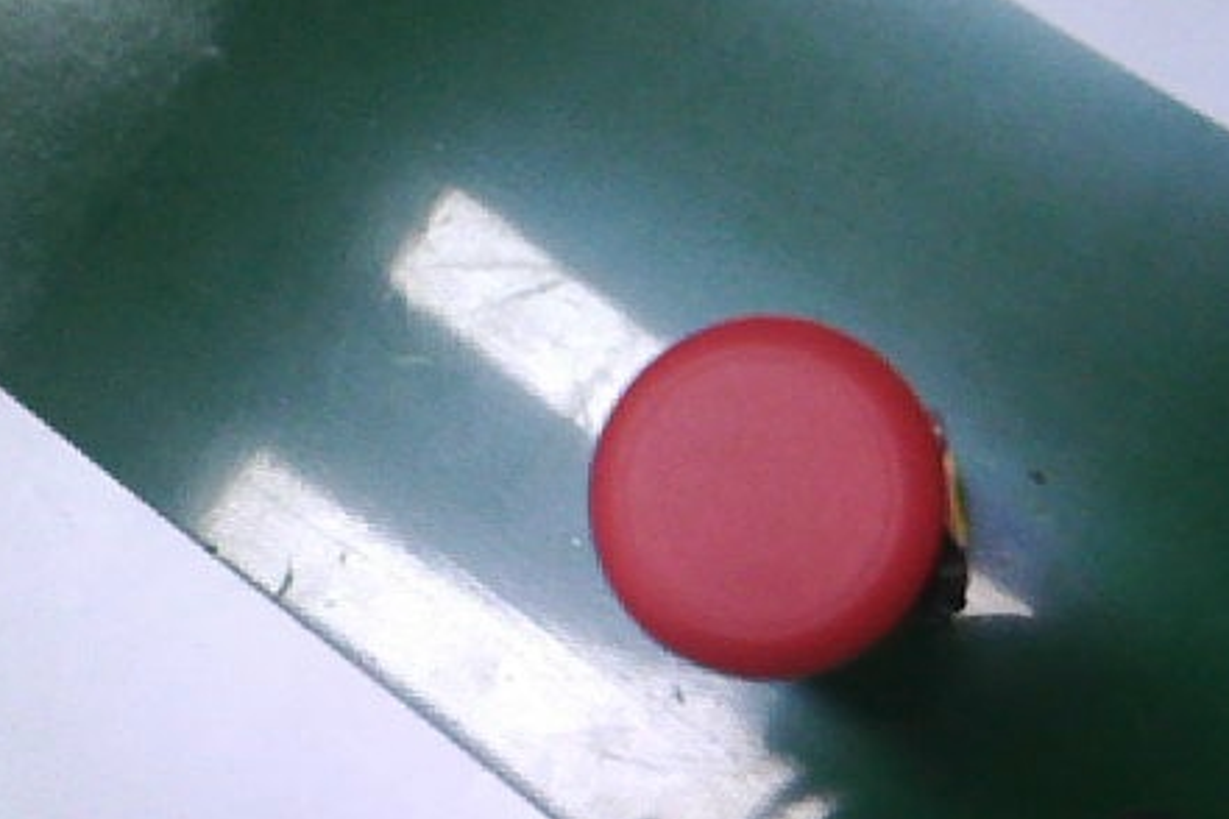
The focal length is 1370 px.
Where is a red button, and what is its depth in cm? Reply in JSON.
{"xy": [764, 486], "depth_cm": 11.7}
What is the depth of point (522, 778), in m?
0.217
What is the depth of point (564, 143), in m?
0.223
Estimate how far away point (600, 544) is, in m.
0.123
